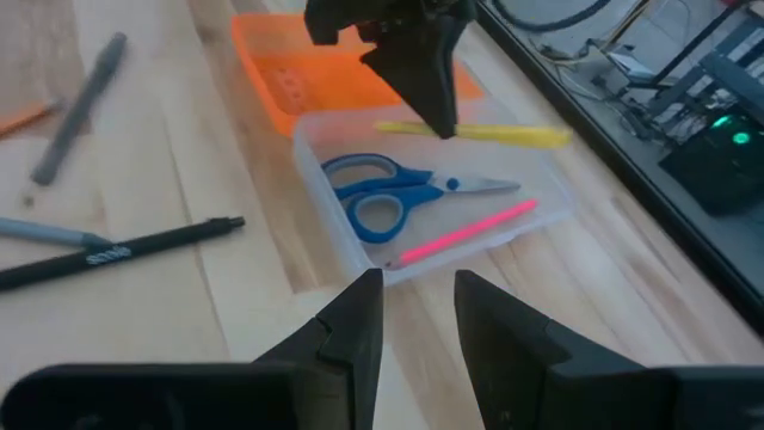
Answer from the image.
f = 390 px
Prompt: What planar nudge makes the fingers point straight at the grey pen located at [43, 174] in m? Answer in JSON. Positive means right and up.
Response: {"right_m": -0.211, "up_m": 0.000}

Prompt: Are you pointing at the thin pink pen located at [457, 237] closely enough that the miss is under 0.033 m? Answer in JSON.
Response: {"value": false}

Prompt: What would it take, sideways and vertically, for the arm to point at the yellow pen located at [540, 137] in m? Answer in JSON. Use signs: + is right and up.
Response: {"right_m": 0.092, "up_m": 0.015}

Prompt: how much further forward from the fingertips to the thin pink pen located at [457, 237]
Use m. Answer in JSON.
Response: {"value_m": 0.183}

